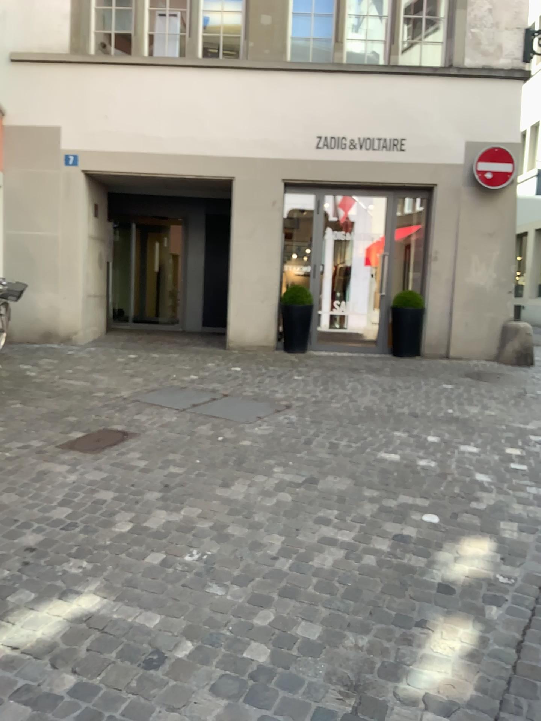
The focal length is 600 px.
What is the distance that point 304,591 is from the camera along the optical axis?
2.48 m

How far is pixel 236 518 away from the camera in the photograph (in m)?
3.14

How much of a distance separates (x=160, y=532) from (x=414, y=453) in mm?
2032

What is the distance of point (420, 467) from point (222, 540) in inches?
64.2

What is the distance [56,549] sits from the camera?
278 centimetres

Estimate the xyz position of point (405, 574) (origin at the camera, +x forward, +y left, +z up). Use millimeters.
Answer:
(2645, -587, -946)

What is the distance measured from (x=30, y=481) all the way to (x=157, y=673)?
1.91 m

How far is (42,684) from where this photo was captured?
194 cm

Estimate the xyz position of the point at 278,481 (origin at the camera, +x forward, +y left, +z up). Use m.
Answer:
(3.68, -0.04, -0.75)

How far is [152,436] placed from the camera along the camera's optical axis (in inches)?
178

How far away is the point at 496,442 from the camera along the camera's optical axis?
4.52 meters

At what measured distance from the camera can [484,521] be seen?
320 centimetres

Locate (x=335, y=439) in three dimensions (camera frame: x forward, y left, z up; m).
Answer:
(4.57, -0.48, -0.61)

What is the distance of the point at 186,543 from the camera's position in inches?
112

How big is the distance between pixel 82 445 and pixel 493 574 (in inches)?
110

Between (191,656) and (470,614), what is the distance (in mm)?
1100

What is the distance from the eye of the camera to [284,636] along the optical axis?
219cm
